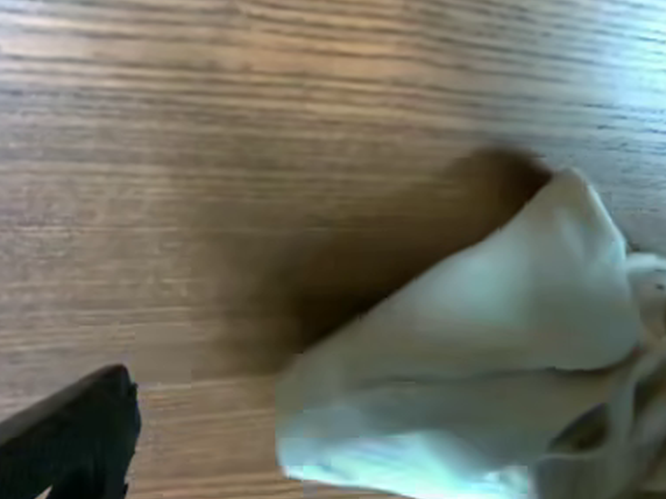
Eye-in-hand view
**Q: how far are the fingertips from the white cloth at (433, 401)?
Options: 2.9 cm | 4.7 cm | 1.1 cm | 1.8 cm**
4.7 cm

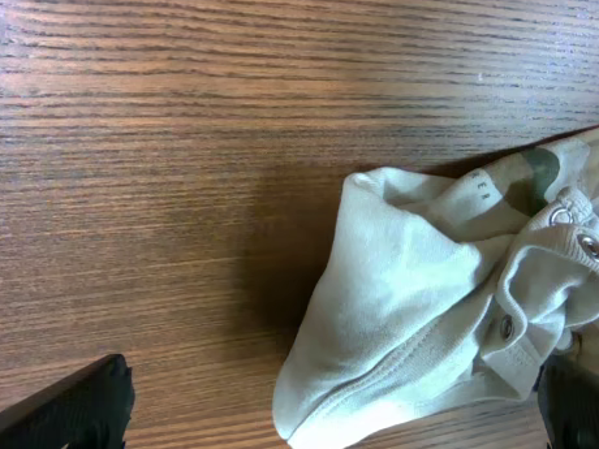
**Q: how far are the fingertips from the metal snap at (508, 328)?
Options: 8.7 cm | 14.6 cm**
8.7 cm

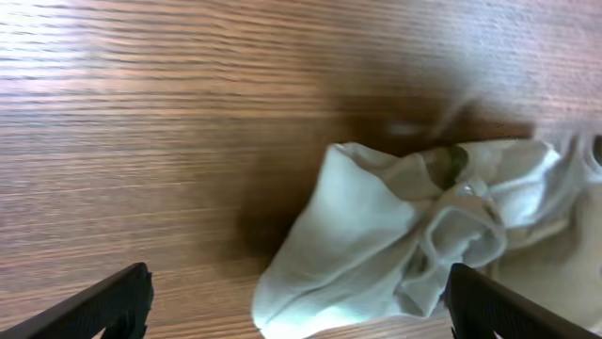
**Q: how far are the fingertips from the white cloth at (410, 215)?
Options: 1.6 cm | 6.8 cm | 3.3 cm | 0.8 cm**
6.8 cm

